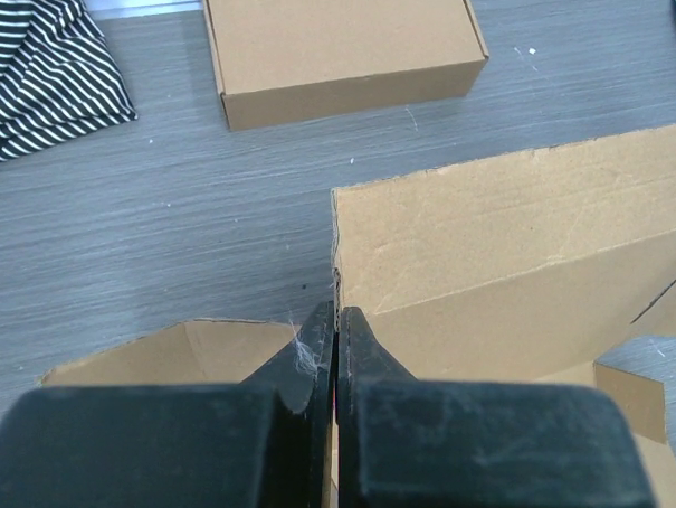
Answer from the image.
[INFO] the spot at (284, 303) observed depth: 16 inches
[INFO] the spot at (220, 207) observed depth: 17 inches
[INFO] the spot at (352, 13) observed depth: 17 inches
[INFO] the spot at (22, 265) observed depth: 15 inches
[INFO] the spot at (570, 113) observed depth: 19 inches
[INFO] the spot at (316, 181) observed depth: 17 inches
